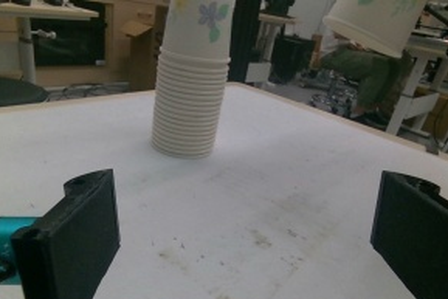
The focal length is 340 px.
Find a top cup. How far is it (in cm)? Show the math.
Location: (197, 24)
Edges: (166, 23), (229, 30)
Span in pixels = √((229 - 166)² + (30 - 23)²) = 63 px
Physical span ≈ 6.0 cm
Distance from the camera = focal length × physical span / span in pixels = 340 × 6.0 / 63 = 32.4 cm
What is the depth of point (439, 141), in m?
2.827
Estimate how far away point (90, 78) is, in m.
2.661
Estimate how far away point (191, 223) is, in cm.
26.1
